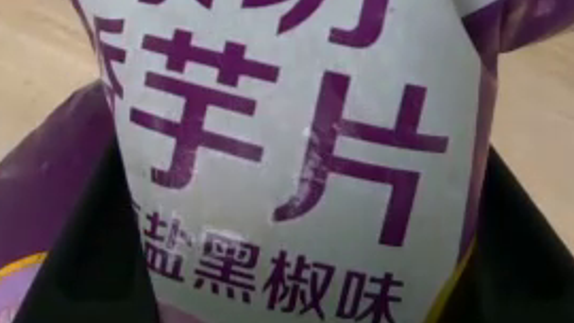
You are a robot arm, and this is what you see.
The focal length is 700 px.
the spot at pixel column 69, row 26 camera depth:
330 millimeters
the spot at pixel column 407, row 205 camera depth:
72 millimeters
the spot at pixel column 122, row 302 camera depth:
79 millimeters
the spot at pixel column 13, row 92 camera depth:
318 millimeters
